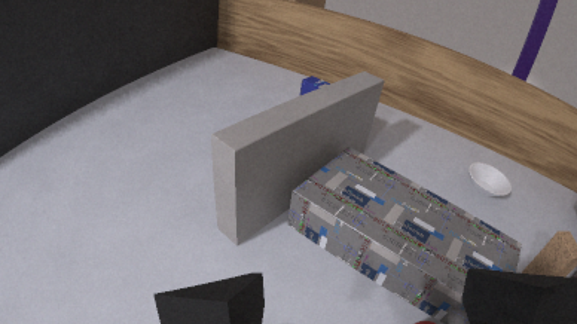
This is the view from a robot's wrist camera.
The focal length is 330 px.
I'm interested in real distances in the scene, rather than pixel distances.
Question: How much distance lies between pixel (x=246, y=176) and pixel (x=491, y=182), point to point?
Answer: 16.4 in

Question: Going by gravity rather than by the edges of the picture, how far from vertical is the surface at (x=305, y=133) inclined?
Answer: 0 deg

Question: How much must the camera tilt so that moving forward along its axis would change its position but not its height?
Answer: 38 deg

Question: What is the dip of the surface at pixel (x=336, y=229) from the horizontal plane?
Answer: 89 deg

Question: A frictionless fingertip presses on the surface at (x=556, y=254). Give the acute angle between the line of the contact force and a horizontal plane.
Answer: 0 deg

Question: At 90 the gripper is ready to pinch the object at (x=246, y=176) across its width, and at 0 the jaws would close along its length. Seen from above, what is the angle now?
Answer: 51 deg

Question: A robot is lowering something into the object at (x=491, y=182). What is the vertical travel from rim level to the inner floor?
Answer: 0.8 in

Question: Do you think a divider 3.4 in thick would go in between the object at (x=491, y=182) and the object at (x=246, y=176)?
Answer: yes

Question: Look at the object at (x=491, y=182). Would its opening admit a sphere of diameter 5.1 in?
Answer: no

